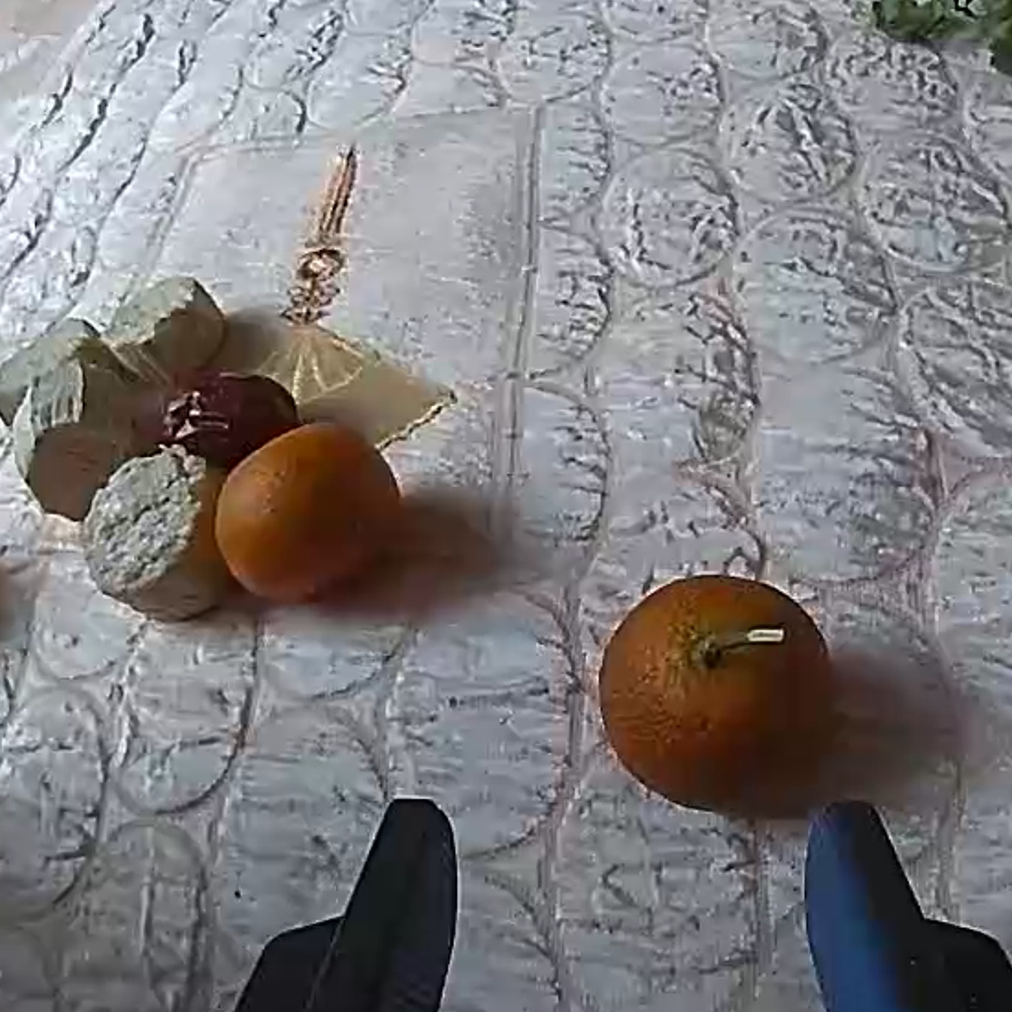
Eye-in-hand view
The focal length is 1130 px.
breadth of the orange at (311,509): 1.2 in.
depth reading for the orange at (311,509): 6.8 in.
